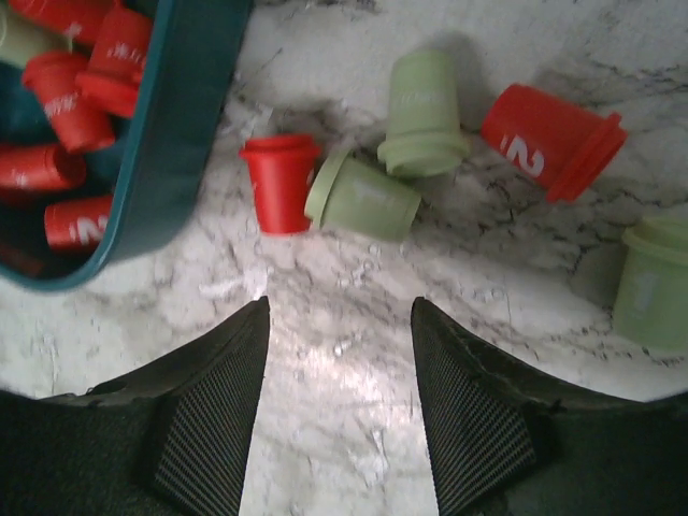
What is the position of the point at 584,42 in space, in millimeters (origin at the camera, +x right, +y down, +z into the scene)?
(93, -85, 163)

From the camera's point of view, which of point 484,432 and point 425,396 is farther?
point 425,396

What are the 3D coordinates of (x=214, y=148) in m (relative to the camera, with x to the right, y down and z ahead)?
(-0.069, -0.058, 0.221)

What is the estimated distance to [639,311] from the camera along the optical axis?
0.149 metres

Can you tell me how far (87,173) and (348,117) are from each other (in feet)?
0.527

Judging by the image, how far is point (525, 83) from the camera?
171 mm

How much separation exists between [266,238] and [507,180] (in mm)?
119

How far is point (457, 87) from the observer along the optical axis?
18.0 cm

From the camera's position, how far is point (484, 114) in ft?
0.584

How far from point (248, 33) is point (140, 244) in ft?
0.376

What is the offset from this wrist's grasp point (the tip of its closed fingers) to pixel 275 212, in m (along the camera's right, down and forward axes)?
(-0.025, -0.039, 0.036)

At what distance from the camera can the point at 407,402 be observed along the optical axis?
0.207 metres

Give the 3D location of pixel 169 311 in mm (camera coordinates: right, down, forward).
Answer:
(-103, 30, 245)

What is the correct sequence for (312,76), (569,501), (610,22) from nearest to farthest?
(569,501)
(610,22)
(312,76)

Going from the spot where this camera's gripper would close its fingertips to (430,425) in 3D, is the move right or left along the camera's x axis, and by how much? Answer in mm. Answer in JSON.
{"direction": "right", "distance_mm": 29}

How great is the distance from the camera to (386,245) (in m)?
0.199

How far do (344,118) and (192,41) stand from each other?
0.071m

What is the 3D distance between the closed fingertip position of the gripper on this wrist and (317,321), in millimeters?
69

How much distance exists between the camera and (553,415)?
0.050m

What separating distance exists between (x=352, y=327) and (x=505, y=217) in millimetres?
89

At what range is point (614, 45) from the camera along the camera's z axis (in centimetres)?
16.0

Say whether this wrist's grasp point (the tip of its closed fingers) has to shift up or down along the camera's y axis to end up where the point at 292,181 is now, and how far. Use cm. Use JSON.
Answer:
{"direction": "up", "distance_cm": 5.2}

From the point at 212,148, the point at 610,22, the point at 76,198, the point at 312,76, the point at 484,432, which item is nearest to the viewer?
the point at 484,432

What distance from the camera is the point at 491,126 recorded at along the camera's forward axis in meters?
0.158

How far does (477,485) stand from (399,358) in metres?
0.127

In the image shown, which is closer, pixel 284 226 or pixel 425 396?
pixel 425 396

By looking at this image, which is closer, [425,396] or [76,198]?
[425,396]
